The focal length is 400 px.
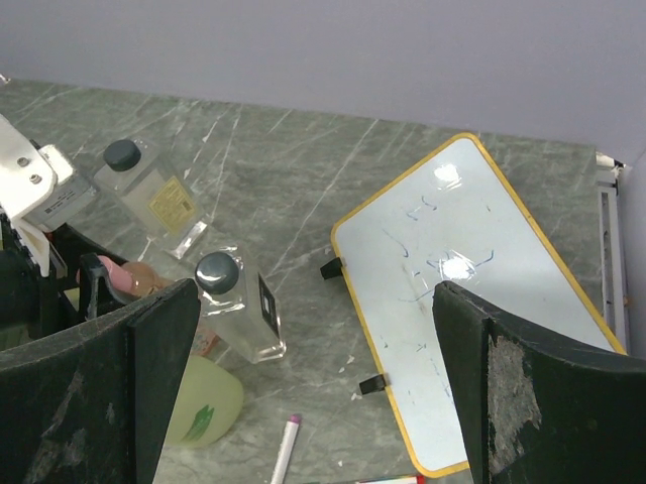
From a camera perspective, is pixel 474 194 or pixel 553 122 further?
pixel 553 122

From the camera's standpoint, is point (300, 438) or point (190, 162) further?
point (190, 162)

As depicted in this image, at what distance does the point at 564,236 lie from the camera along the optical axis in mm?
510

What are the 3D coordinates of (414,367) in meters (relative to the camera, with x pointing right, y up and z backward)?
(0.086, -0.132, -0.405)

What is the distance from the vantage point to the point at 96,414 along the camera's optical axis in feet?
0.27

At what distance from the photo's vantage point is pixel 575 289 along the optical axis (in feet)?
1.10

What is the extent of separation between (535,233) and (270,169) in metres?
0.39

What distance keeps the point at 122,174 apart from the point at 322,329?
284 millimetres

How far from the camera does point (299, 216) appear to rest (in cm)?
57.0

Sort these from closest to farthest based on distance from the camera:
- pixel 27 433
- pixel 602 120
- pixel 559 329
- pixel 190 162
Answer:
pixel 27 433
pixel 559 329
pixel 602 120
pixel 190 162

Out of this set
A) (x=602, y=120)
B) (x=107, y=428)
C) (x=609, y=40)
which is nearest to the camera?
(x=107, y=428)

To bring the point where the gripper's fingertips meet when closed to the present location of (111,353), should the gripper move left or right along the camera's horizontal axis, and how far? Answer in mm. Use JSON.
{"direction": "left", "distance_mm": 45}

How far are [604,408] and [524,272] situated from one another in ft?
1.08

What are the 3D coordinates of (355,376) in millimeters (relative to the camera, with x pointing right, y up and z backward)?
(29, -156, -451)

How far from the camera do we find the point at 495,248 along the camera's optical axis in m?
0.38

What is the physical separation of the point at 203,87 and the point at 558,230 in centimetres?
61.2

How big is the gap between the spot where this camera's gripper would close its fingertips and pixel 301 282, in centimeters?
37.1

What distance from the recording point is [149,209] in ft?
1.51

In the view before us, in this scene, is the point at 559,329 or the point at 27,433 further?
the point at 559,329

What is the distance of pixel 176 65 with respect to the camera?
0.67 metres

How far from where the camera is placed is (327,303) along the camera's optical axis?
1.637ft

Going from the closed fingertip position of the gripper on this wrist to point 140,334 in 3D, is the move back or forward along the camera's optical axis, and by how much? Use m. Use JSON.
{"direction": "back", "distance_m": 0.049}

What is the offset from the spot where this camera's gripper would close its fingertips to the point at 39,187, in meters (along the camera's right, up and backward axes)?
(-0.164, 0.047, -0.076)

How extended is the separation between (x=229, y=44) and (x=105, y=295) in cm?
47.0

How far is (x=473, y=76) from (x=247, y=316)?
441mm

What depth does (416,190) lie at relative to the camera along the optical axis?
1.483ft

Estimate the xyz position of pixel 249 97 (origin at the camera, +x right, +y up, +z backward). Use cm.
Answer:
(-14.1, 24.7, -69.0)
